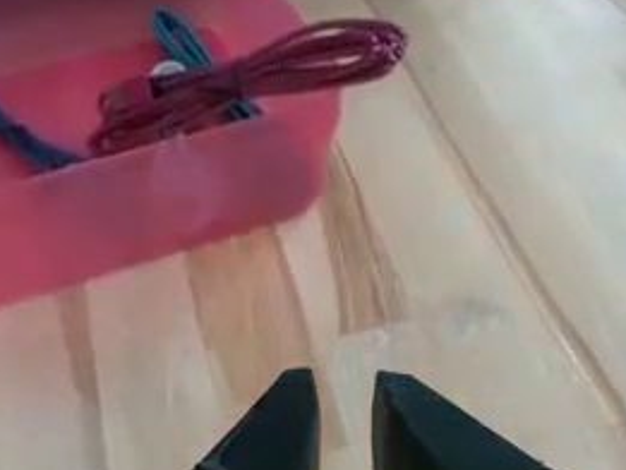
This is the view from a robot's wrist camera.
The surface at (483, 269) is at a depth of 0.340 m.
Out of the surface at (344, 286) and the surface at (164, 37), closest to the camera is the surface at (344, 286).
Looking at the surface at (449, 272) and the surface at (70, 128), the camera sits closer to the surface at (449, 272).
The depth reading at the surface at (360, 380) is 0.301 m.
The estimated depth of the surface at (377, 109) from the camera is 0.416 m.
